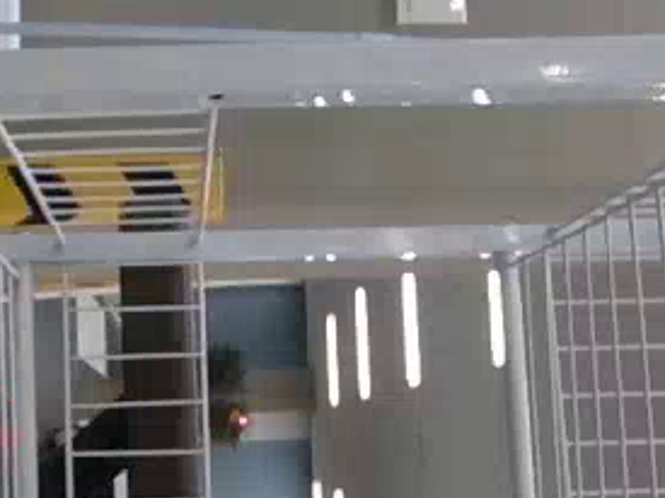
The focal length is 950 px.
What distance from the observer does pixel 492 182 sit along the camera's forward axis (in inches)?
64.47

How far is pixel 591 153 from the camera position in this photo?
167.0cm

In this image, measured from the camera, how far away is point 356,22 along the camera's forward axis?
1.67 m

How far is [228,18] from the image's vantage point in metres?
1.64

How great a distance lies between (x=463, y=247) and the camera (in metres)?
0.56

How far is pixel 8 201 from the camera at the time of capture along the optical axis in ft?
5.06
